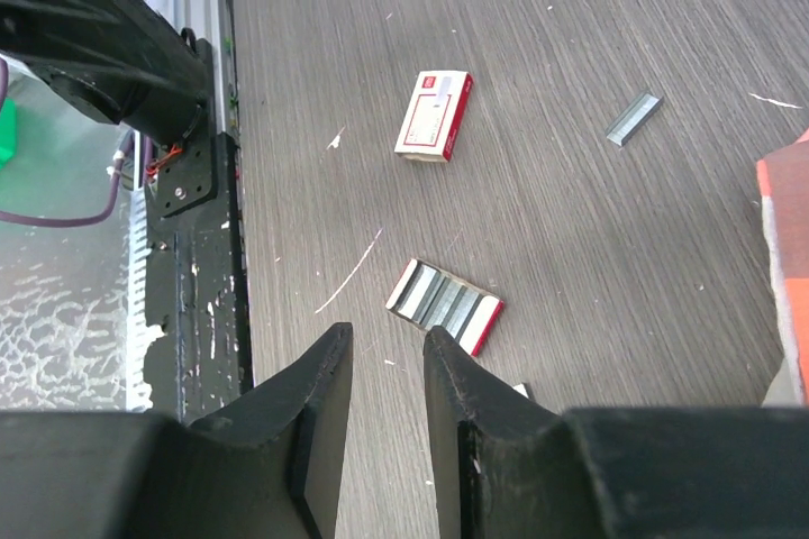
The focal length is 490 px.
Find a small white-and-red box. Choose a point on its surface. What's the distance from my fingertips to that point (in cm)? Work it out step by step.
Where the fingertips would meet: at (385, 334), depth ≈ 14.9 cm
Small white-and-red box: at (442, 89), depth ≈ 35.4 cm
Forward = object depth − fingertip depth = 35.4 − 14.9 = 20.5 cm
Right of the fingertips ≈ 3.7 cm
Down from the fingertips ≈ -15.4 cm
Total distance = √(forward² + right² + down²) = √(20.5² + 3.7² + (-15.4)²) = 25.9 cm
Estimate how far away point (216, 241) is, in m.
0.431
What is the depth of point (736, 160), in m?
0.267
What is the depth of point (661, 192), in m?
0.279
